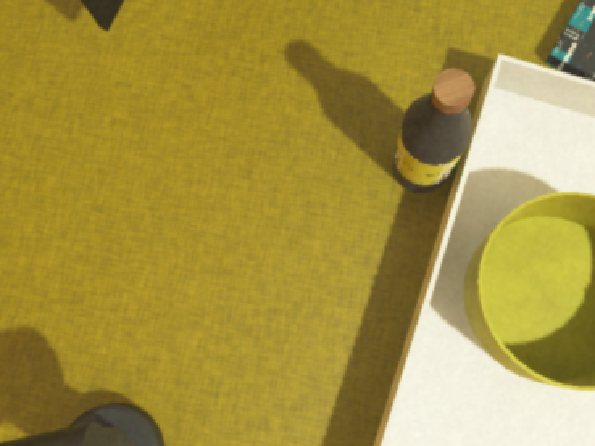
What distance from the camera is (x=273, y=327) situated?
29.50 inches

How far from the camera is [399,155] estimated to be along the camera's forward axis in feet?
2.283

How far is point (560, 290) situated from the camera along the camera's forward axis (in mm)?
734

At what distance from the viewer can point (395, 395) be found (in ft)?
2.172

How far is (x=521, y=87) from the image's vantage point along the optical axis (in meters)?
0.755

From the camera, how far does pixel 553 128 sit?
2.516ft

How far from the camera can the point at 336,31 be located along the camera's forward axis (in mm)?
801

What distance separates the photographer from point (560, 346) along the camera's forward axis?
72.5 cm

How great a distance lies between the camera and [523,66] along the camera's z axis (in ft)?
2.323
